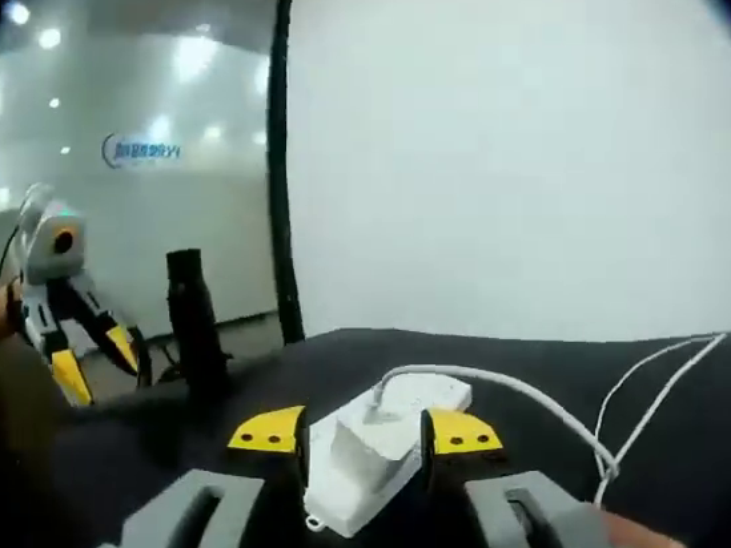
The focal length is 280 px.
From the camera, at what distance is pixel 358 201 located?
0.645m

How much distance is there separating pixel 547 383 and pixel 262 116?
100.6cm

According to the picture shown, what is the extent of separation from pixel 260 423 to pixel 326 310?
692 millimetres

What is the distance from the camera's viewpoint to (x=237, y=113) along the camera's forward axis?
2.346 ft

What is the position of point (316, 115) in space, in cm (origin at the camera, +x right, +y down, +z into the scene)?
(-14.2, -45.7, 70.6)

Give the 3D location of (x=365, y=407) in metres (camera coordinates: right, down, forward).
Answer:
(0.000, 0.126, 0.245)

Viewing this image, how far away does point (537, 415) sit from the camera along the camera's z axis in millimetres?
216

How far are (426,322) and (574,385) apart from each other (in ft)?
1.140

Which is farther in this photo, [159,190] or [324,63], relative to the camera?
[324,63]

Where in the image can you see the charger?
(362, 463)

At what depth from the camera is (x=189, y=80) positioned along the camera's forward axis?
57.1 centimetres

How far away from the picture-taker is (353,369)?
428 mm

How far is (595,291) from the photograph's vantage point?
1.121 feet

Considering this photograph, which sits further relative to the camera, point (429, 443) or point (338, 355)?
point (338, 355)

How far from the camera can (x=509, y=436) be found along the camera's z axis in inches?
7.79

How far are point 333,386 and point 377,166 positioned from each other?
18.24 inches

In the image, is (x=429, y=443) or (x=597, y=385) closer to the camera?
(x=429, y=443)

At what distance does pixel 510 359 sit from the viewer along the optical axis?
14.41 inches
